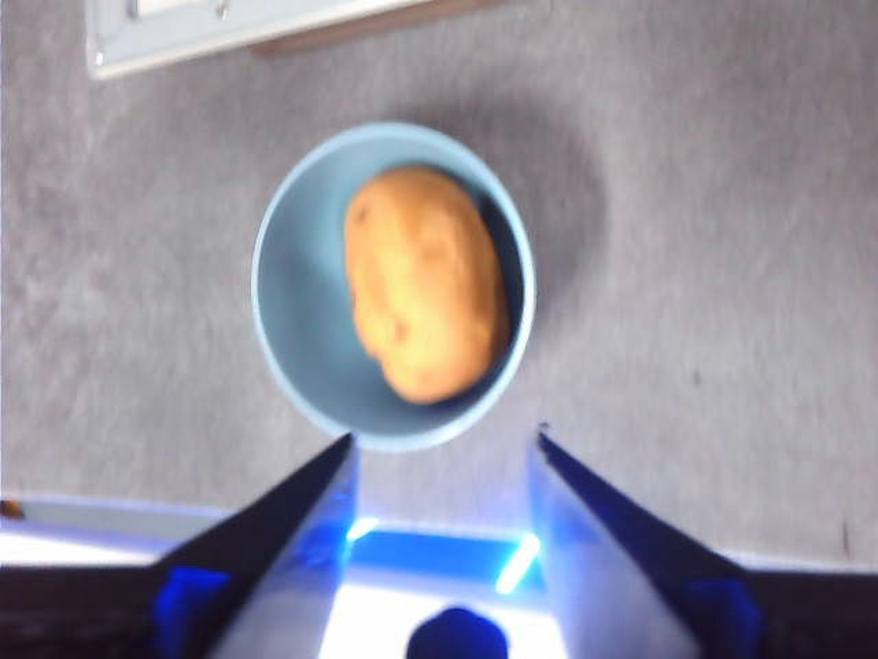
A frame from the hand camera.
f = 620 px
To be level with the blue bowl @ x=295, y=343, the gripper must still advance 0.127 m.
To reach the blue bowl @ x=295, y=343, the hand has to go left.
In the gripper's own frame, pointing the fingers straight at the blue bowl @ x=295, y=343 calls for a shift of 0.065 m to the left and 0.029 m down.
